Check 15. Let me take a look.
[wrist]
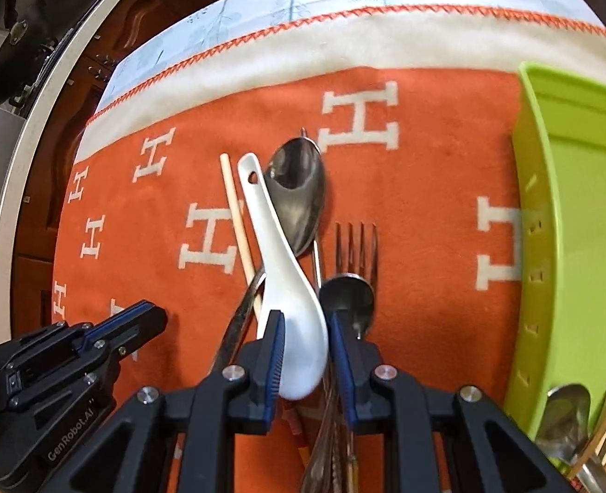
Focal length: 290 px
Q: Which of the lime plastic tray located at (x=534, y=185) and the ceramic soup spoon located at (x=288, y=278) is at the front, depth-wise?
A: The lime plastic tray
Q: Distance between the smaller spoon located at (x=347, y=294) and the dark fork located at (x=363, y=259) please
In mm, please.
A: 19 mm
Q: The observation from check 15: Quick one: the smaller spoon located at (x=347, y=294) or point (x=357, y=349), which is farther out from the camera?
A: The smaller spoon located at (x=347, y=294)
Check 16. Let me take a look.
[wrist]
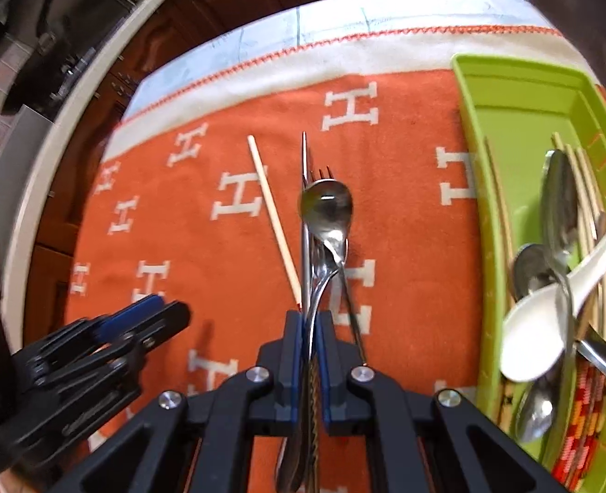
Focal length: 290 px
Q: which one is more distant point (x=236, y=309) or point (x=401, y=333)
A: Point (x=236, y=309)
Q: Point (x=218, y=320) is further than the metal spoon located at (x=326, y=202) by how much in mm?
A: 63 mm
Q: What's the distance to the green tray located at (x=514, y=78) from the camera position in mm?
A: 131 mm
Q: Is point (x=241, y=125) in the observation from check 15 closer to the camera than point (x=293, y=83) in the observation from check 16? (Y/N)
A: Y
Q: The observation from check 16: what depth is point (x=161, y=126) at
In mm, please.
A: 311 mm
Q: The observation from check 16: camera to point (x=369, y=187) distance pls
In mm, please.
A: 183 mm
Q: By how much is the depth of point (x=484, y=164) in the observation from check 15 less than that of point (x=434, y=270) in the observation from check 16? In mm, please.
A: 35 mm
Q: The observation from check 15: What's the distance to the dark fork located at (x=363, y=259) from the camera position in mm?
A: 133 mm
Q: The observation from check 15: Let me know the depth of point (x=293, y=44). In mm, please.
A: 175 mm
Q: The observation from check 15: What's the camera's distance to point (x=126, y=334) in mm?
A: 131 mm
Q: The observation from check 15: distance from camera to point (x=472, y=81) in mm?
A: 124 mm
